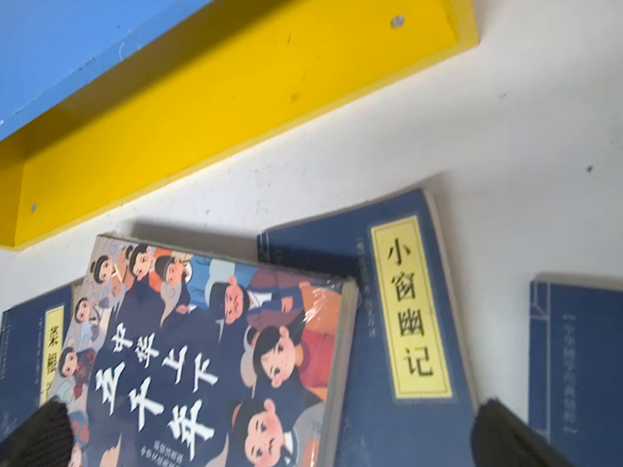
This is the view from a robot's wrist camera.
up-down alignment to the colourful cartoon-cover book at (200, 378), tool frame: down 136mm
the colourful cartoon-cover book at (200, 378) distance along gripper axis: 124mm
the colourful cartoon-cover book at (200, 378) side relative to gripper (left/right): left
